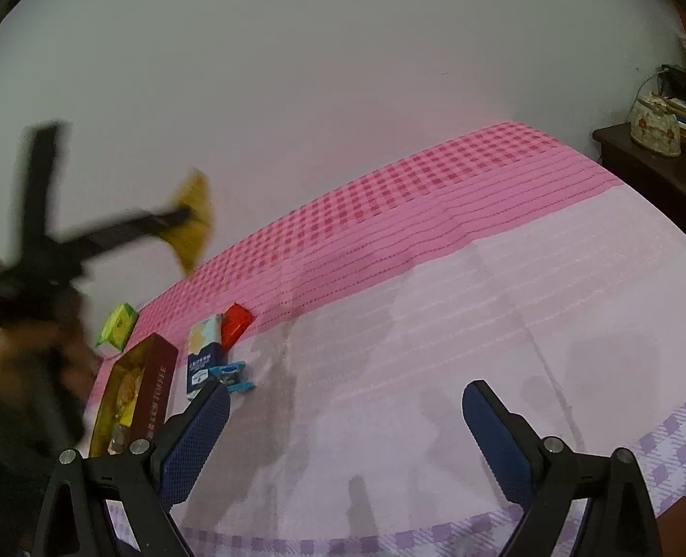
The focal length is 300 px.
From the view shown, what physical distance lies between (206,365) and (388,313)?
0.747ft

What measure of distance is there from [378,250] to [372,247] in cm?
1.4

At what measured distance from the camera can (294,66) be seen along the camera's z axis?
40.3 centimetres

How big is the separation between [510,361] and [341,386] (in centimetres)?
14.4

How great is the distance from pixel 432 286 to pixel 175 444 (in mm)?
257

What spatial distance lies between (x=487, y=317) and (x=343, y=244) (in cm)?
22.8

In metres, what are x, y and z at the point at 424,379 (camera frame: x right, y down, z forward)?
(0.065, 0.079, 0.217)

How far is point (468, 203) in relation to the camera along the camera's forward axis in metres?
0.340

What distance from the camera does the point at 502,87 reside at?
0.416 m

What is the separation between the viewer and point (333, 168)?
20.83 inches

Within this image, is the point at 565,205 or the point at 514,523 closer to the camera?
the point at 514,523

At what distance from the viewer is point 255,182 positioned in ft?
1.755

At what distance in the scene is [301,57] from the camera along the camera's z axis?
0.392 m

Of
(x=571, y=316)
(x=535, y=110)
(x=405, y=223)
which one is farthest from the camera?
(x=535, y=110)

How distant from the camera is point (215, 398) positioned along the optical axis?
0.298ft

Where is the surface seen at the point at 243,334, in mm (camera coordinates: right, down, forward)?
(-132, 73, 371)

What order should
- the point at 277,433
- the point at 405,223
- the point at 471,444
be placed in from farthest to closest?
1. the point at 405,223
2. the point at 277,433
3. the point at 471,444

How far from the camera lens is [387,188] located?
1.513 ft

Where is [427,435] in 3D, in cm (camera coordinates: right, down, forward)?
(6.1, 11.2, 18.3)

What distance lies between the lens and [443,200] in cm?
36.9

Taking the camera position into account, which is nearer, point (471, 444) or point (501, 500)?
point (501, 500)

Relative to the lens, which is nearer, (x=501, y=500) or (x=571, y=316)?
(x=501, y=500)

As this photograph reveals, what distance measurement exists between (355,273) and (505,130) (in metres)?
0.404
